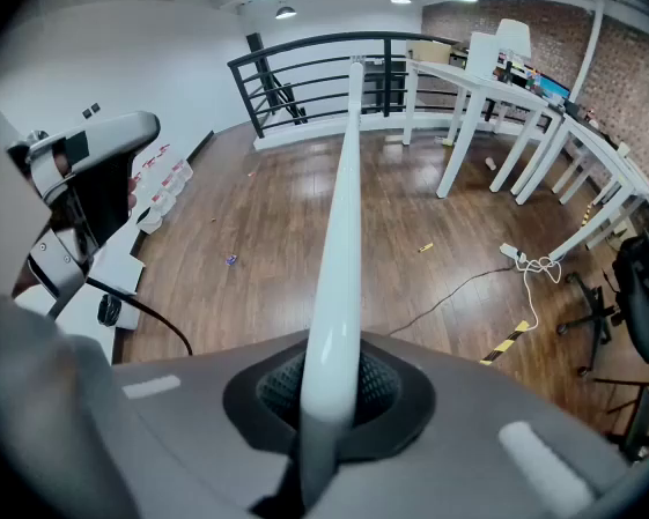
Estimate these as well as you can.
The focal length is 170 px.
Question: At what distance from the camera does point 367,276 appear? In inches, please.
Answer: Approx. 34.9in

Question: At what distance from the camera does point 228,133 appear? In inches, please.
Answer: Approx. 92.5in

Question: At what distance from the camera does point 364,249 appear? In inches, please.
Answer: Approx. 37.8in

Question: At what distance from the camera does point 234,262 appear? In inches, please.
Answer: Approx. 42.5in

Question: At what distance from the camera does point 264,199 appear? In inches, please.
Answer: Approx. 51.4in

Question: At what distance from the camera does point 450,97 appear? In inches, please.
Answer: Approx. 109.9in

